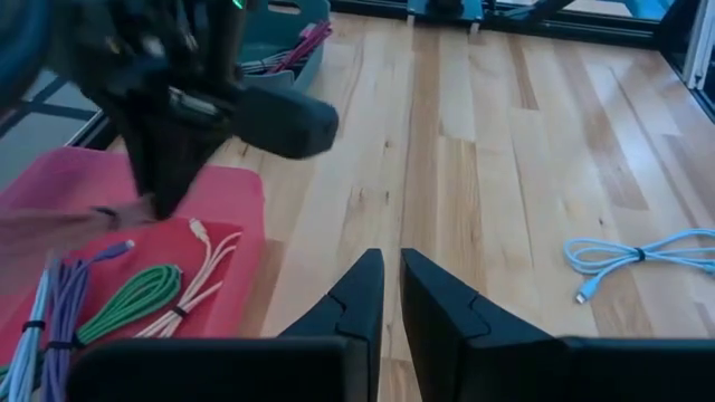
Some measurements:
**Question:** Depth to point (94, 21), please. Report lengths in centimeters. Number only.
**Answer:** 13.3

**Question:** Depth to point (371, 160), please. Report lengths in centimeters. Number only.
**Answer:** 39.6

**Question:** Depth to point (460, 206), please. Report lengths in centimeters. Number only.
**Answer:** 36.0

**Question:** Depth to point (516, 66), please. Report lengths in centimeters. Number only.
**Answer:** 53.8

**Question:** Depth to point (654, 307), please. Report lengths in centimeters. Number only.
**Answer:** 29.9

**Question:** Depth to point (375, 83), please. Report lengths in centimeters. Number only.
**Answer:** 49.1

